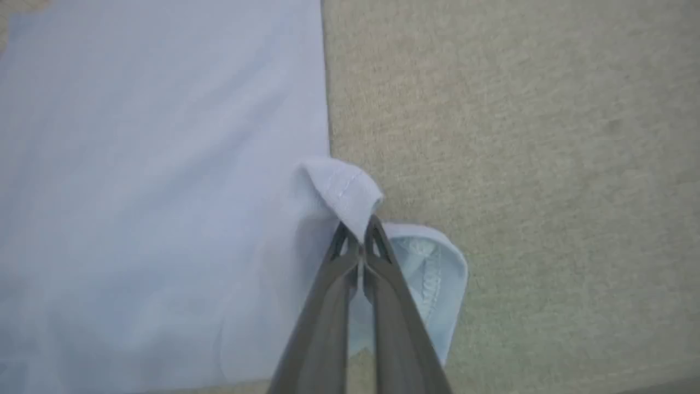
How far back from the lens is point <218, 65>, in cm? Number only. 15.2
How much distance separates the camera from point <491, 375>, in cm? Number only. 10.3
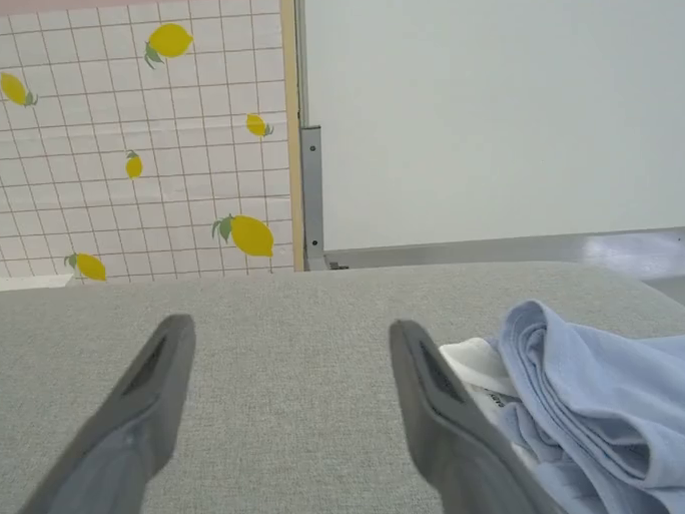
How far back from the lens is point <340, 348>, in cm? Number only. 35.2
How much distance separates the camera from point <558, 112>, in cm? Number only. 114.6
